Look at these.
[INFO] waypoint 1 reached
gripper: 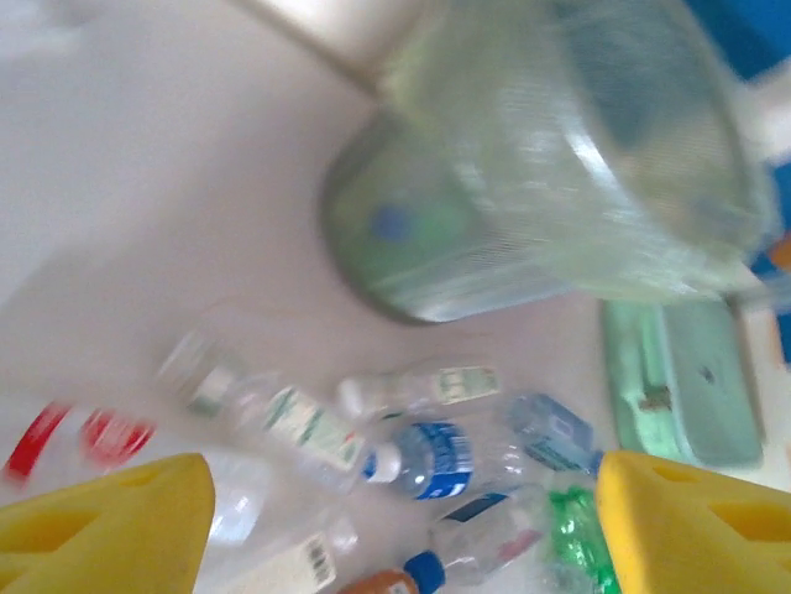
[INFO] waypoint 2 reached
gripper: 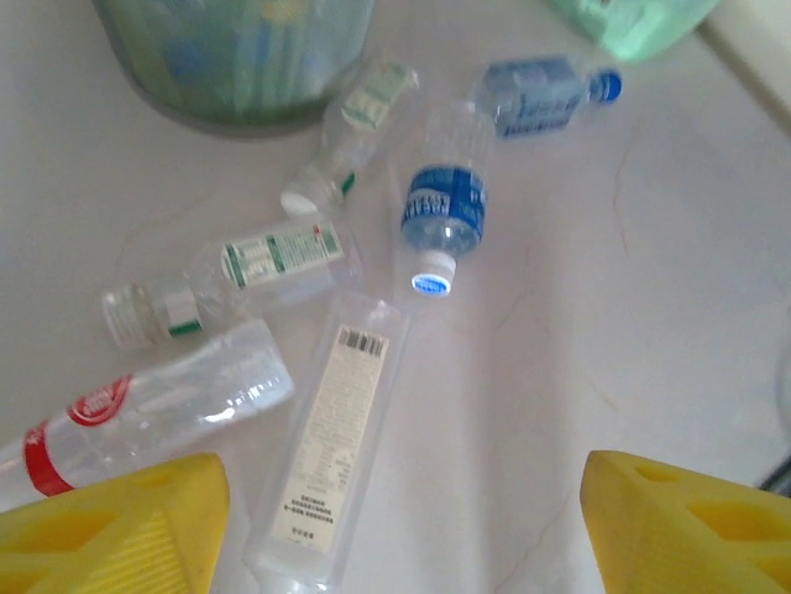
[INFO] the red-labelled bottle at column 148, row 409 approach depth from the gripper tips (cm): 14.3
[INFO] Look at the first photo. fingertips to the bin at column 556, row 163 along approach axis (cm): 18.8
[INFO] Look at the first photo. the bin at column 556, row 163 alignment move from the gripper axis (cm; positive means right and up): 8.0, 2.6
